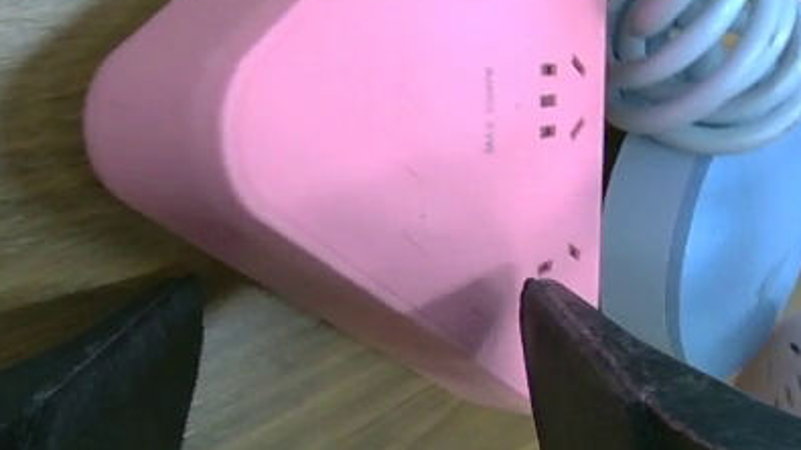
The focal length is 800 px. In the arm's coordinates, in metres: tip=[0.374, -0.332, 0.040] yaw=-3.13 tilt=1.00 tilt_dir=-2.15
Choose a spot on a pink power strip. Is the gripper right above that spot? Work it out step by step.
Pink power strip: pixel (355, 114)
Going straight down, the gripper lands at: (359, 294)
Error right in the picture ≈ -0.019 m
Error up in the picture ≈ 0.033 m
Picture right, in the arm's axes = (cos(yaw), sin(yaw)) = (cos(-3.13), sin(-3.13)) = (-1.000, -0.012)
Picture up, in the arm's axes = (-sin(yaw), cos(yaw)) = (0.012, -1.000)
Move = error right · picture right + error up · picture up = -0.019 · (-1.000, -0.012) + 0.033 · (0.012, -1.000) = (0.019, -0.033) m
New position = tip + move = (0.374, -0.332) + (0.019, -0.033) = (0.393, -0.365) m
Length of the move = √(0.019² + (-0.033)²) = 0.038 m
Lined up (within 0.02 m)? 0.038 ≥ 0.02, so no
